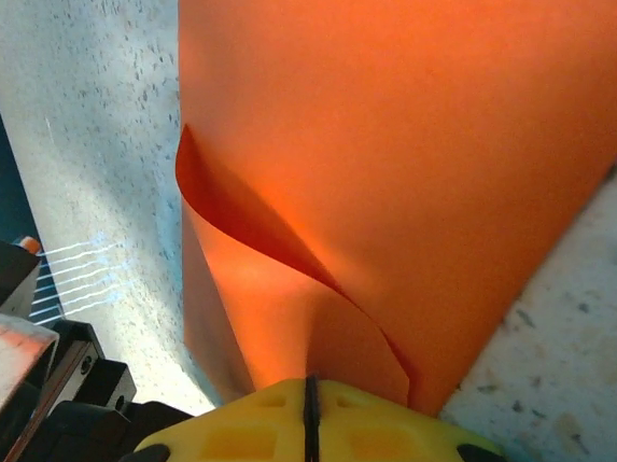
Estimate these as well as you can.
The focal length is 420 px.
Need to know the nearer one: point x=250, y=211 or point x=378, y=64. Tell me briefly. Point x=378, y=64 is in front.
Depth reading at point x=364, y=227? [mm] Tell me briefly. The depth is 71 mm.
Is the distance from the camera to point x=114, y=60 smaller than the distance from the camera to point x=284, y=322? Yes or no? no
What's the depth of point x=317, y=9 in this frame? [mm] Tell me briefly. Close to 67 mm.
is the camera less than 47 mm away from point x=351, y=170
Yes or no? no
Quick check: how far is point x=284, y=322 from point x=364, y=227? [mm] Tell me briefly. Somewhere around 37 mm.
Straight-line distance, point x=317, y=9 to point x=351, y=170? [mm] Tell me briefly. About 26 mm.
